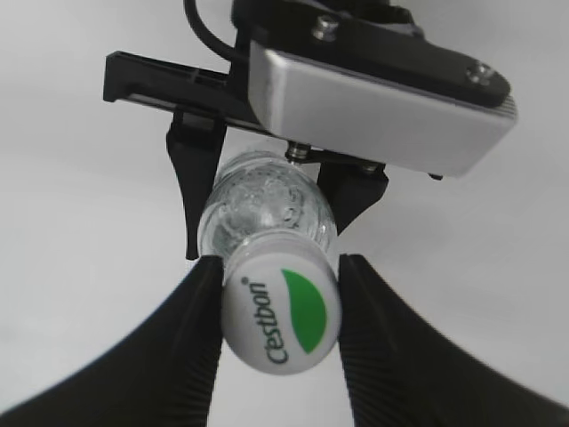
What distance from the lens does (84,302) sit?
28.7cm

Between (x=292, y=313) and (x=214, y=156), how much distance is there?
0.285 ft

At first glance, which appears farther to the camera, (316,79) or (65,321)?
(65,321)

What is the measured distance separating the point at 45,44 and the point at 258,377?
0.252 m

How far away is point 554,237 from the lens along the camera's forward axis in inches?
11.83

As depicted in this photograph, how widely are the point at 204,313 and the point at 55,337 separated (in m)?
0.247

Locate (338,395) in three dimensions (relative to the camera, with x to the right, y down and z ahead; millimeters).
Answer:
(36, 138, 307)

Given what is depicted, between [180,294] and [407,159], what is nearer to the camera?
[180,294]

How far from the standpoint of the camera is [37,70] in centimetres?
26.7

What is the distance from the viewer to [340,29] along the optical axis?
0.350 ft

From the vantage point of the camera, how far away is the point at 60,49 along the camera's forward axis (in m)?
0.266

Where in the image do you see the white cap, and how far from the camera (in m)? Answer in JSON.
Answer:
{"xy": [279, 311], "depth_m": 0.108}

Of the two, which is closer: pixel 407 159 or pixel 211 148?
pixel 407 159

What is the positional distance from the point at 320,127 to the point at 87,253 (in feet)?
0.744

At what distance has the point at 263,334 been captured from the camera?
10.8cm

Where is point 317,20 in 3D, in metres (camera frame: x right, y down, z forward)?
(0.007, -0.042, 0.104)

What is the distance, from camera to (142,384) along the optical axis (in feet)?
0.213

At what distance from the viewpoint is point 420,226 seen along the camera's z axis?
0.294m
